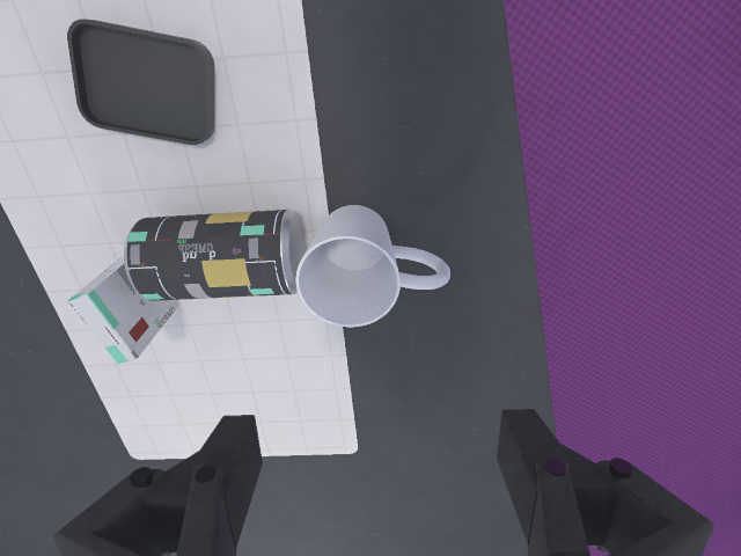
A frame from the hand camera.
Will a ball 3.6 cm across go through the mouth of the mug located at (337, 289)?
yes

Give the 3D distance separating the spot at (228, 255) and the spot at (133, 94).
13.7 cm

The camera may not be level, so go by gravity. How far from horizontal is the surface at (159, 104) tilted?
0 degrees

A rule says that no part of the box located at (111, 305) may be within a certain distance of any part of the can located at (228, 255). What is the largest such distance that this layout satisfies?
1.4 cm

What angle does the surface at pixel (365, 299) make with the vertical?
5 degrees

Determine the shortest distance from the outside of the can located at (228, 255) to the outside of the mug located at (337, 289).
0.8 cm

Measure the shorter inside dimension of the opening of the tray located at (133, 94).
6.4 cm

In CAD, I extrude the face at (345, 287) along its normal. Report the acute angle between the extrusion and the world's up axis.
85 degrees

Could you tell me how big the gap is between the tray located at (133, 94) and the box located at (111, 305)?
9.9 cm

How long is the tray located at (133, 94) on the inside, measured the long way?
8.9 cm

